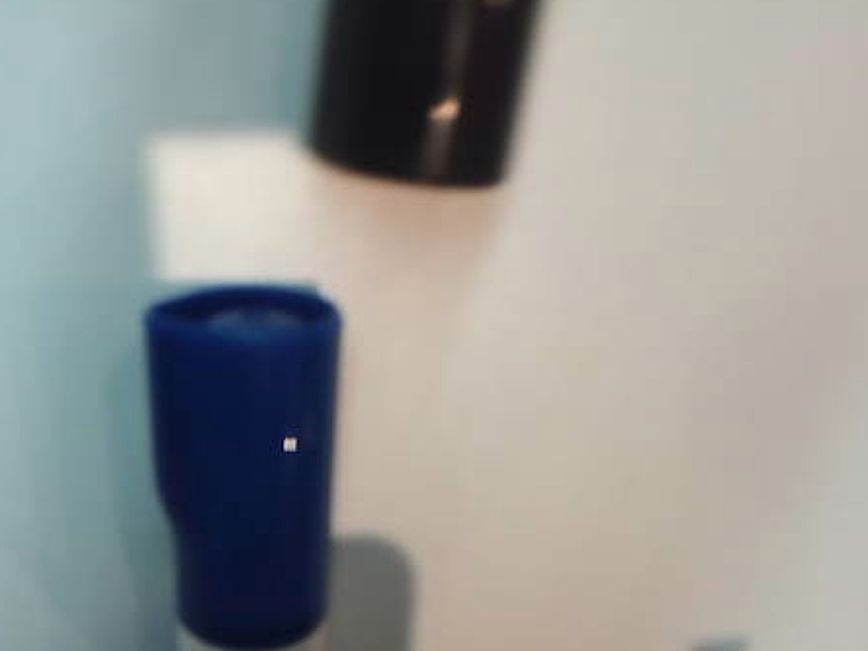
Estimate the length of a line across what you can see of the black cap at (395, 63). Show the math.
Real size ≈ 1.6 cm
Endpoints: (324, 53), (519, 81)
Apparent size = √((519 − 324)² + (81 − 53)²) = 197 px
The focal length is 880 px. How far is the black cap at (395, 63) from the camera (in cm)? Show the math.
Distance from the camera = focal length × real size / apparent size = 880 × 1.6 / 197 = 7.1 cm
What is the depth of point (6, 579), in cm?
9.4
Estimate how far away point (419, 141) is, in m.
0.07
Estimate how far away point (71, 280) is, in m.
0.08
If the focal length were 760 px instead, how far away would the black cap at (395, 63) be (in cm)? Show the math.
Distance from the camera = focal length × real size / apparent size = 760 × 1.6 / 197 = 6.2 cm
